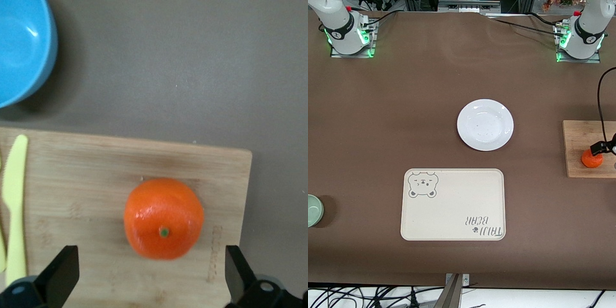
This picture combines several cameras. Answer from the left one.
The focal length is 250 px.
depth reading for the orange @ column 164, row 219 (millimeters): 209
the yellow knife @ column 16, row 199 camera distance (millimeters): 258
the orange @ column 164, row 219 width (millimeters): 72
3D dist the yellow knife @ column 16, row 199 to the orange @ column 164, row 219 (millimeters): 164
